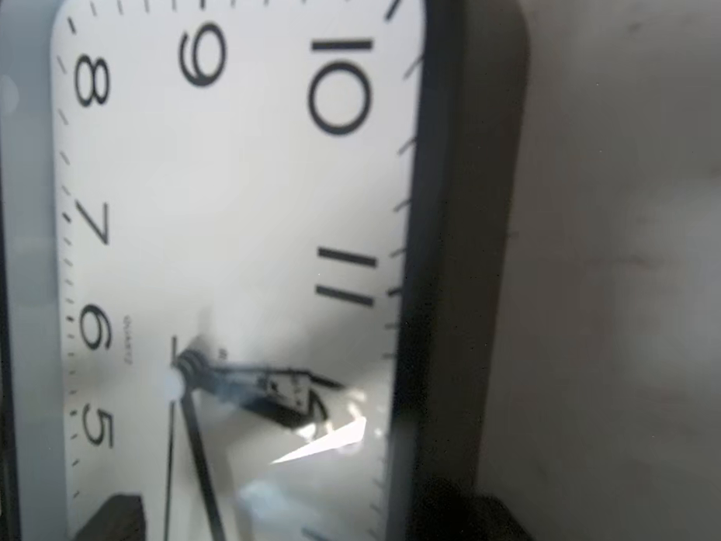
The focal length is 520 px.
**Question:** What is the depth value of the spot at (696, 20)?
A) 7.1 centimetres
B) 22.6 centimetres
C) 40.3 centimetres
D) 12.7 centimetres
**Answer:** A) 7.1 centimetres

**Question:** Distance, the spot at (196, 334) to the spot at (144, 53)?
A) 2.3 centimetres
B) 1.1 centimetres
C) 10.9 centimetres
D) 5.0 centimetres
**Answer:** D) 5.0 centimetres

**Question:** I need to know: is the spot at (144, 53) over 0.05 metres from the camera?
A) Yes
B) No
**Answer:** A) Yes

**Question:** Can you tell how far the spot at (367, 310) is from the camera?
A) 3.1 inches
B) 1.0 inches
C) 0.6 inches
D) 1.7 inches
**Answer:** A) 3.1 inches

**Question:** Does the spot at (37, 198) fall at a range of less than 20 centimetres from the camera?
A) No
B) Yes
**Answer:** B) Yes

